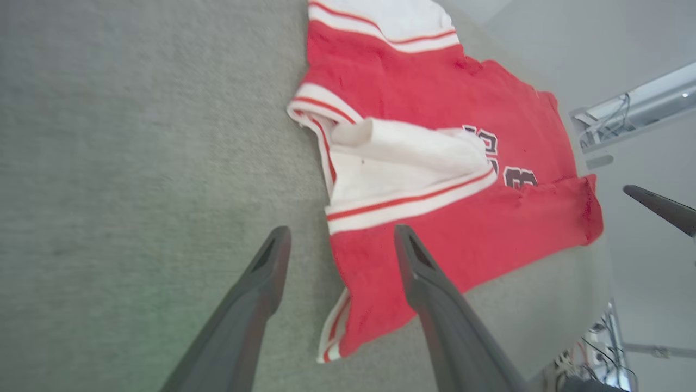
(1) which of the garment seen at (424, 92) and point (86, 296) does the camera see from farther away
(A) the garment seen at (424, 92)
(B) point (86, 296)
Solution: A
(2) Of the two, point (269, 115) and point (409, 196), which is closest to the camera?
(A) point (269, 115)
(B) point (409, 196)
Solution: A
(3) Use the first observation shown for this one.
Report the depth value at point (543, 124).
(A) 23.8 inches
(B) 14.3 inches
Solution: B
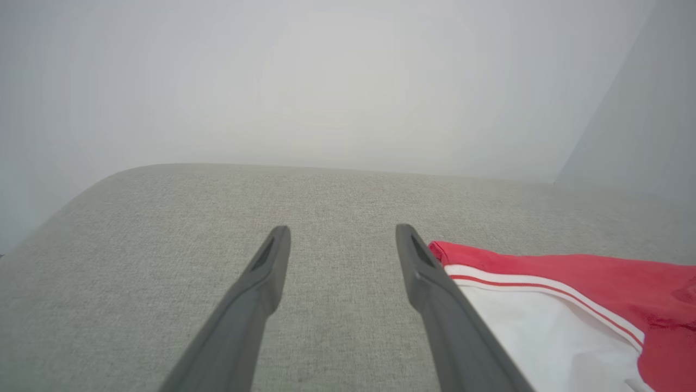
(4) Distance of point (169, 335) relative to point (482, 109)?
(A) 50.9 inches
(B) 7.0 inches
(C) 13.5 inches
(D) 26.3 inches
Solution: D
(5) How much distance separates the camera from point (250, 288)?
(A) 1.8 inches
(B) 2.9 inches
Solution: B
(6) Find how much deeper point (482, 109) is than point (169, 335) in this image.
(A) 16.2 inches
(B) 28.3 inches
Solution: A
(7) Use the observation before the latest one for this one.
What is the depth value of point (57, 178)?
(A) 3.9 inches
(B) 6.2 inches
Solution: A
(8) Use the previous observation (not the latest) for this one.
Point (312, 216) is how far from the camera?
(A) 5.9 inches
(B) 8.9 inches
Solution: A
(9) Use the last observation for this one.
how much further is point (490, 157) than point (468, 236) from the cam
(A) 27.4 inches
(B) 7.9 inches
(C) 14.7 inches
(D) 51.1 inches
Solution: C
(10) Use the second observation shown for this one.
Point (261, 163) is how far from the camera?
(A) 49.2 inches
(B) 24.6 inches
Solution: B
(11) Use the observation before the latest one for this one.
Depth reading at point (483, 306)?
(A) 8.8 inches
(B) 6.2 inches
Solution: A
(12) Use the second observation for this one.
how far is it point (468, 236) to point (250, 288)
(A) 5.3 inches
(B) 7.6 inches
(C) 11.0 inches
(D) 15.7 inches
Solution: C
